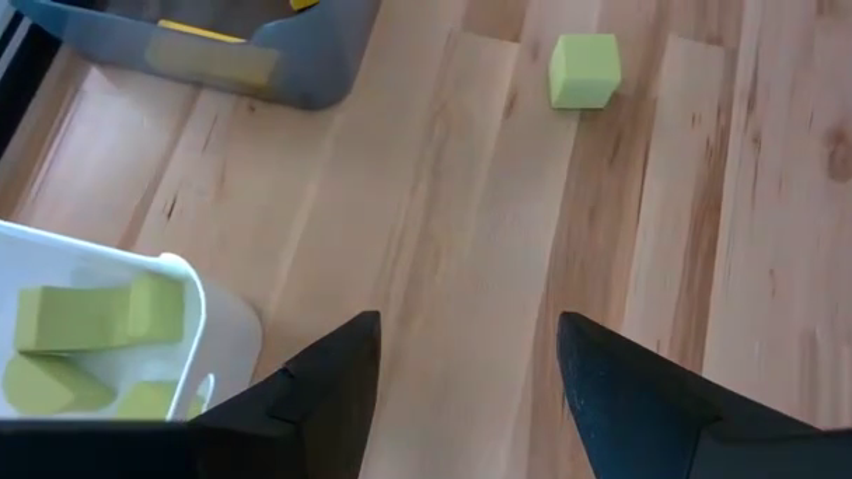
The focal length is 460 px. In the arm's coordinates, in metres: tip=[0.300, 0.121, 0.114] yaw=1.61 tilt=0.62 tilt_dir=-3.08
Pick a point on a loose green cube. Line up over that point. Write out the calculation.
Loose green cube: pixel (586, 70)
Where the gripper would land: (460, 361)
Error right in the picture ≈ 0.069 m
Error up in the picture ≈ 0.151 m
Picture right, in the arm's axes = (cos(yaw), sin(yaw)) = (cos(1.61), sin(1.61)) = (-0.039, 0.999)
Picture up, in the arm's axes = (-sin(yaw), cos(yaw)) = (-0.999, -0.039)
Move = error right × picture right + error up × picture up = 0.069 × (-0.039, 0.999) + 0.151 × (-0.999, -0.039) = (-0.154, 0.063) m
New position = tip + move = (0.300, 0.121) + (-0.154, 0.063) = (0.146, 0.184) m
Distance to move = √((-0.154)² + 0.063²) = 0.166 m
Already lined up (within 0.02 m)? 0.166 ≥ 0.02, so no
